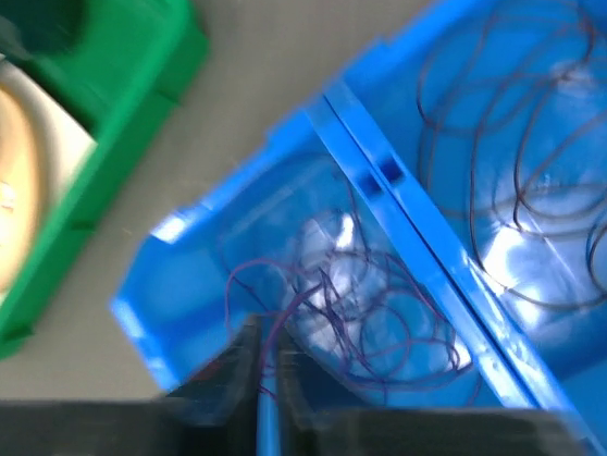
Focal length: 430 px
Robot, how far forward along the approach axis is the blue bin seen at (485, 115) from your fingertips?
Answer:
Approx. 15.4 cm.
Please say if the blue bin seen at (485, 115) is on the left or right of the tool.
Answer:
Right.
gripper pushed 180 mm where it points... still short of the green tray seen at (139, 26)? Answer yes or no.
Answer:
Yes.
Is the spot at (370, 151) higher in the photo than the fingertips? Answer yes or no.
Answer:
Yes.
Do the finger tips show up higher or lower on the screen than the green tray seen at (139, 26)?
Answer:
Lower.
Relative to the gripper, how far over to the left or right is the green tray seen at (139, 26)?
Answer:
10.3 cm left.
